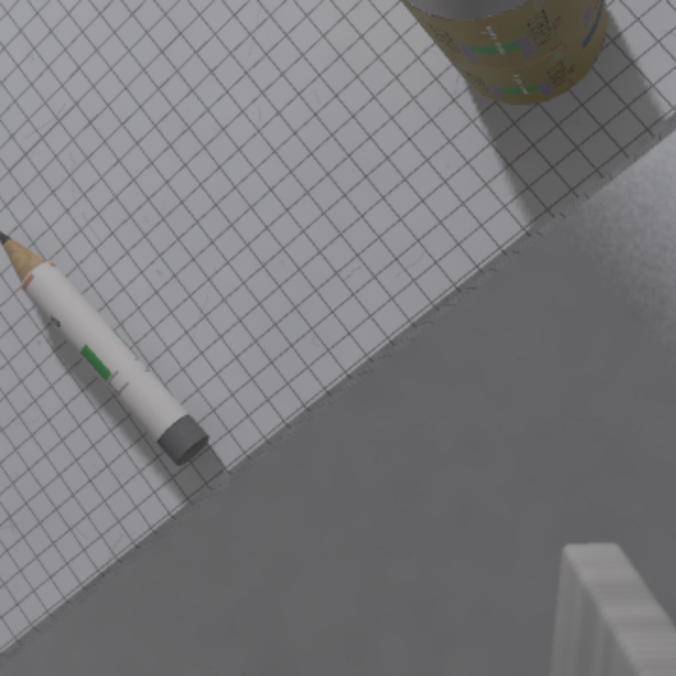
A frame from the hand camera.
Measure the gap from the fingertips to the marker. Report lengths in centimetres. Roughly 31.8 centimetres
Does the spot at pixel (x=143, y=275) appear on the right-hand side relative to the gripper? No
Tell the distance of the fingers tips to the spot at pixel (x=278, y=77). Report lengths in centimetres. Roughly 33.0 centimetres
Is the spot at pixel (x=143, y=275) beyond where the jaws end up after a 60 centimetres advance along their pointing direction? No
